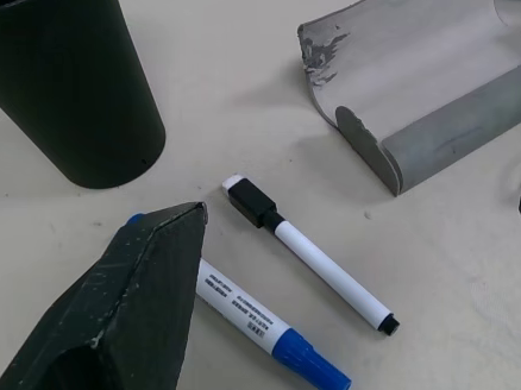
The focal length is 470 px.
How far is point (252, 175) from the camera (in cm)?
24.3
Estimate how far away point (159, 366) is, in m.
0.074
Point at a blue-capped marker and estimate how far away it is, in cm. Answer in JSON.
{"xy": [218, 290], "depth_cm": 19.2}
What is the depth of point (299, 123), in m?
0.264
